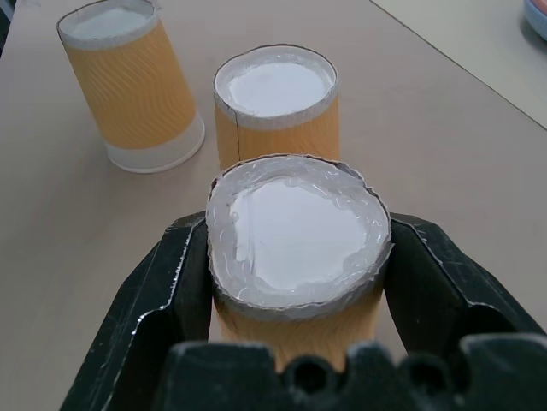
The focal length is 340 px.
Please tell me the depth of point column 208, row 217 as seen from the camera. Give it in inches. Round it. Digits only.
4

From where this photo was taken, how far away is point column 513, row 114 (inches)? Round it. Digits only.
10

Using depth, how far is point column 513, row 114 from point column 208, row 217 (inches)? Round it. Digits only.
11

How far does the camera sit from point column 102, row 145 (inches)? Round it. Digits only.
10

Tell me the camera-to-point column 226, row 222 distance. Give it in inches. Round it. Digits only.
4

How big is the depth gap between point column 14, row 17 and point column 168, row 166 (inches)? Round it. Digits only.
7

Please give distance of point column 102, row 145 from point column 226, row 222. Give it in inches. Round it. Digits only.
8

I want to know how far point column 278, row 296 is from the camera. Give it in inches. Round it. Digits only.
3

